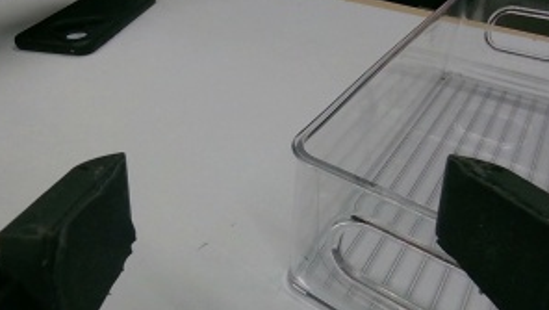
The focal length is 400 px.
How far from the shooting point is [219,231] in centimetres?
20.0

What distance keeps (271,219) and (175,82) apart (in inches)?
6.36

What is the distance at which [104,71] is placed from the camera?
1.072ft

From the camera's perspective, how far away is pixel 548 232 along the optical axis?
7.0cm

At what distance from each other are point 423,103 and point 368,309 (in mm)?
191

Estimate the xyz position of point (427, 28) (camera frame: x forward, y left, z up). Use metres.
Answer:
(0.232, -0.086, 0.072)

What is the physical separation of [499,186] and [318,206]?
66 mm

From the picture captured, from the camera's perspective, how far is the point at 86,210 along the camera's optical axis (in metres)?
0.07

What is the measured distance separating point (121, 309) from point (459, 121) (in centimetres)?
24.1

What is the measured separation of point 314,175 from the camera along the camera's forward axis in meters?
0.13

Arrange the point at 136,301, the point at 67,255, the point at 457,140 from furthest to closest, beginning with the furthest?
the point at 457,140, the point at 136,301, the point at 67,255

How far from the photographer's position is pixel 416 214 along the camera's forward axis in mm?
110

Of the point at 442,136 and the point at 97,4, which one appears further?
the point at 97,4

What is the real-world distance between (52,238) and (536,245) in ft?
0.26

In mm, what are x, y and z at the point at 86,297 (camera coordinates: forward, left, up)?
(69, 33, -25)

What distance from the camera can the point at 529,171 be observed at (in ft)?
0.80

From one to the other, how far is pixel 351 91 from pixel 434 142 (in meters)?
0.13

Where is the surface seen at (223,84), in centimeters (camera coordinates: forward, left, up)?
(31.6, 4.1, 5.6)

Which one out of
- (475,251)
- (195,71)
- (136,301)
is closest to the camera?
(475,251)

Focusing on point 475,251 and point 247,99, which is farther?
point 247,99

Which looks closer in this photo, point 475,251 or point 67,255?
point 67,255

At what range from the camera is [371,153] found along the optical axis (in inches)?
9.07

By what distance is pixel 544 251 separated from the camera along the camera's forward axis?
0.232ft
